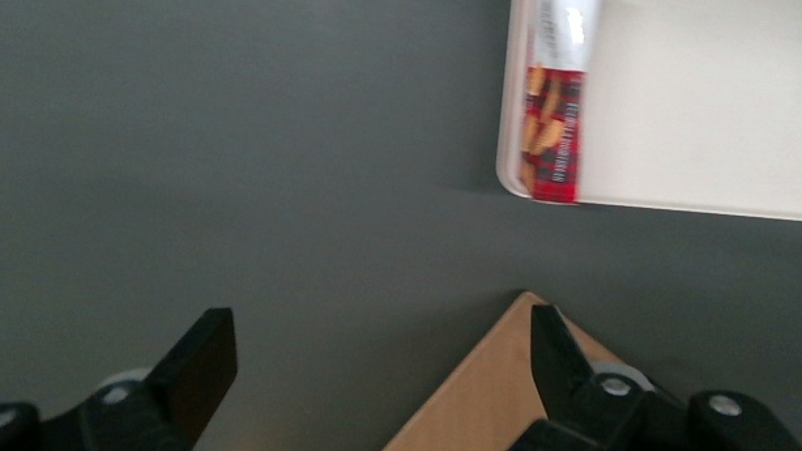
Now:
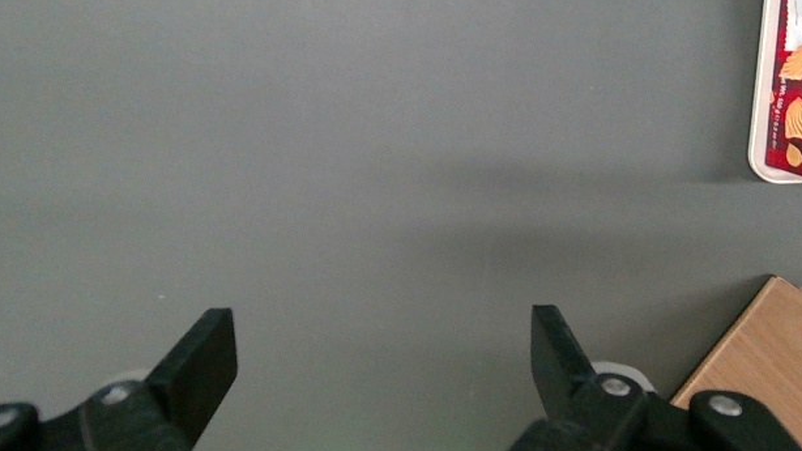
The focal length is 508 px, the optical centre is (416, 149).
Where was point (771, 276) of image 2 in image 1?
[522, 291]
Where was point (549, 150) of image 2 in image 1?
[309, 144]
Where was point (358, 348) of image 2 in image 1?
[133, 317]
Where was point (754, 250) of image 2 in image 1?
[506, 263]
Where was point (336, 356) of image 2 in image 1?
[113, 322]
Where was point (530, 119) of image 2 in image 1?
[292, 112]
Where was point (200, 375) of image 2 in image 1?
on the gripper
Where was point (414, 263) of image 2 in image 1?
[185, 239]
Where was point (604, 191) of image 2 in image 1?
[360, 188]
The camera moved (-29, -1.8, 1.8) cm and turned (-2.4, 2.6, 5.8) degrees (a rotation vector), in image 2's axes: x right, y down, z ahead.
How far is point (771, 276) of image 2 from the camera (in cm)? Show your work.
Match in image 1: (522, 291)
Lens distortion: small
Corrected for the turn = (522, 291) rotated by (2.4, -2.6, -5.8) degrees = (510, 257)
Disparity in x = 510 - 771 = -261 px
Pixels from centre = 510 - 416 = 94 px
Depth = (focal length * move right - pixels from centre * move ahead) / disparity = (508 * (-29) - 94 * 1.8) / (-261) = (-14732 - 169.2) / (-261) = -14901.2 / (-261) = 57.1 cm
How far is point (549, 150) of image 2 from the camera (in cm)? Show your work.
Match in image 1: (309, 144)
Lens distortion: small
Corrected for the turn = (309, 144) rotated by (2.4, -2.6, -5.8) degrees = (284, 135)
Disparity in x = 284 - 549 = -265 px
Pixels from centre = 284 - 416 = -132 px
Depth = (focal length * move right - pixels from centre * move ahead) / disparity = (508 * (-29) - (-132) * 1.8) / (-265) = (-14732 - (-237.6)) / (-265) = -14494.4 / (-265) = 54.7 cm
